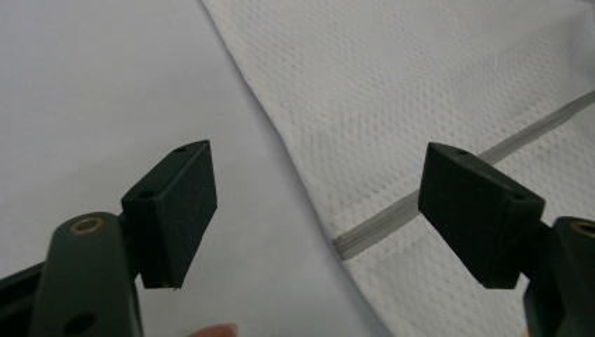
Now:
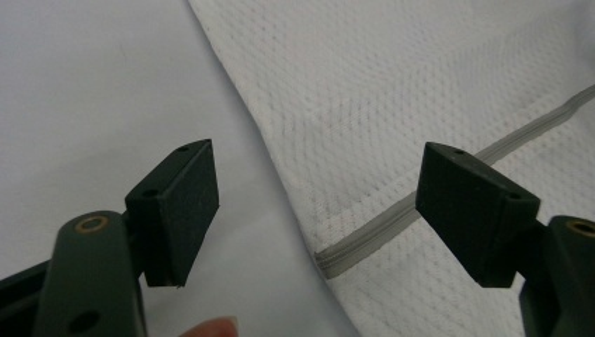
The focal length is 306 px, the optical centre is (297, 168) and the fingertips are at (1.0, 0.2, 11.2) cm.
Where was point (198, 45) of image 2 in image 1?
[232, 76]
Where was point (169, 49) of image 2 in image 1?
[209, 80]
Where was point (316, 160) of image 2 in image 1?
[331, 164]
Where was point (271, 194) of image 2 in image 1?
[294, 192]
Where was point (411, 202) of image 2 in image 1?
[415, 199]
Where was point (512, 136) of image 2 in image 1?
[510, 141]
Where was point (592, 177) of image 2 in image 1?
[591, 175]
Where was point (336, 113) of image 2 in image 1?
[346, 125]
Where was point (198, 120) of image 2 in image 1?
[232, 135]
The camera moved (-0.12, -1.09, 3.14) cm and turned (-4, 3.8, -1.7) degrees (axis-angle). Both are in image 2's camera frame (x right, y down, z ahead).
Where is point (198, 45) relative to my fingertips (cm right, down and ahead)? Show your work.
Same point in image 1: (232, 76)
Lens distortion: small
Corrected for the turn = (232, 76) rotated by (4, -3.8, 1.7) degrees = (212, 48)
Shift in x = 212 - 198 = 14 px
Pixels from centre = 212 - 297 = -85 px
Depth = (focal length × move right - pixels from centre × move ahead) / shift = (306 × (-0.12) - (-85) × 3.14) / 14 = (-36.72 - (-266.9)) / 14 = 230.18 / 14 = 16.4 cm
Right of the camera = (x - centre x) × depth / focal length = (198 - 297) × 16.4 / 306 = -5.3 cm
Down from the camera = (y - centre y) × depth / focal length = (45 - 168) × 16.4 / 306 = -6.6 cm
Offset = (right, down, depth) - fingertips = (-5.3, -6.6, 16.4) - (1.0, 0.2, 11.2) = (-6.3, -6.8, 5.2) cm
Would the fingertips close on that exact spot? no
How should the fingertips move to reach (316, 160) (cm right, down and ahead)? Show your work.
Same point in image 1: (331, 164)
Lens distortion: small
Corrected for the turn = (331, 164) rotated by (4, -3.8, 1.7) degrees = (311, 143)
Shift in y = 143 - 160 = -17 px
Pixels from centre = 143 - 168 = -25 px
Depth = (focal length × move down - pixels from centre × move ahead) / shift = (306 × (-1.09) - (-25) × 3.14) / (-17) = (-333.54 - (-78.5)) / (-17) = -255.04 / (-17) = 15.0 cm
Right of the camera = (x - centre x) × depth / focal length = (316 - 297) × 15.0 / 306 = 0.9 cm
Down from the camera = (y - centre y) × depth / focal length = (160 - 168) × 15.0 / 306 = -0.4 cm
Offset = (right, down, depth) - fingertips = (0.9, -0.4, 15.0) - (1.0, 0.2, 11.2) = (-0.1, -0.6, 3.8) cm
Would the fingertips close on that exact spot? no
